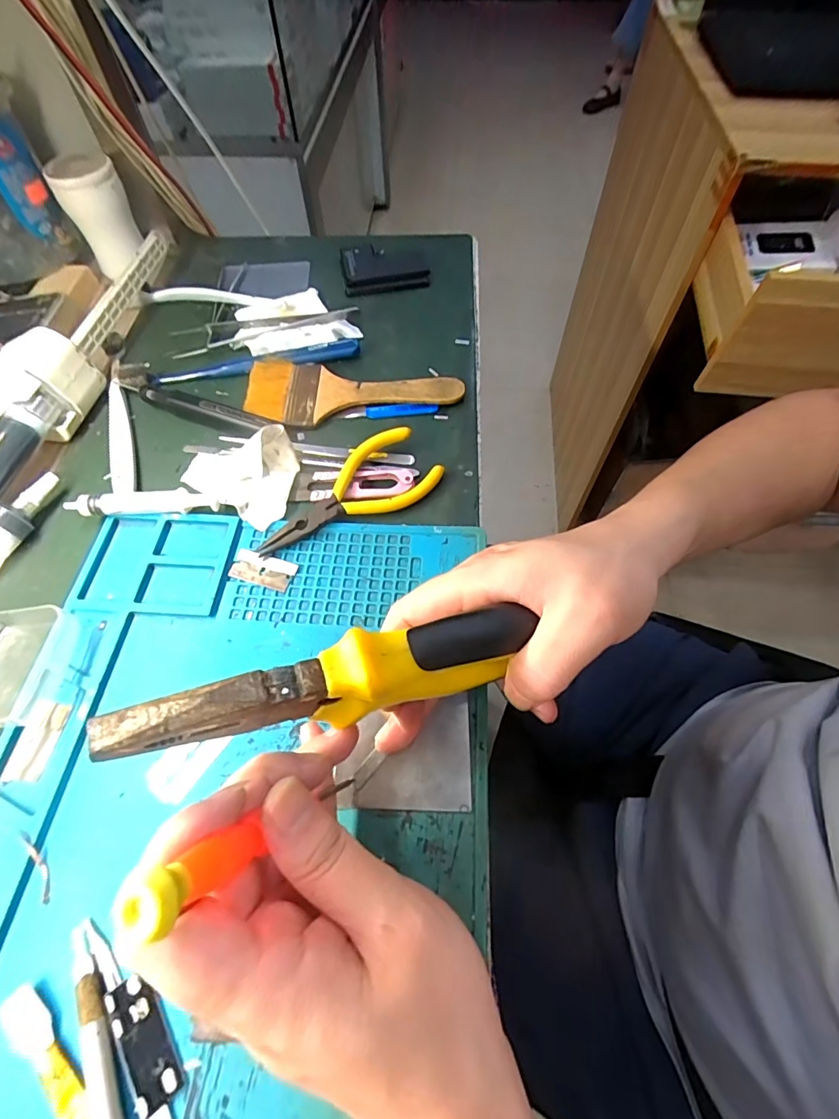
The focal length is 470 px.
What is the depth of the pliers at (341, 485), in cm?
30.4
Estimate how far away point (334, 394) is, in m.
0.35
